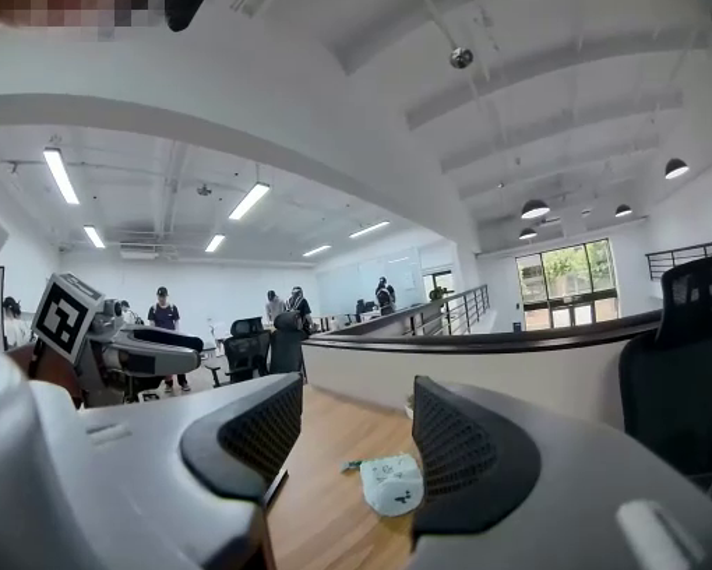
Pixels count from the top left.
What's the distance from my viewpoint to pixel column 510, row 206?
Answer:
545.0 centimeters
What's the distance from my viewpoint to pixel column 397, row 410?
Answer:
76.3 centimeters
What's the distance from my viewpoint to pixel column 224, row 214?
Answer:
442.6 centimeters
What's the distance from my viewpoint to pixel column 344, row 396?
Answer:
95.8 centimeters
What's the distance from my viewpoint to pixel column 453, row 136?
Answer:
303.8 centimeters
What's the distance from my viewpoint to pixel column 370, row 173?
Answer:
181.0 centimeters
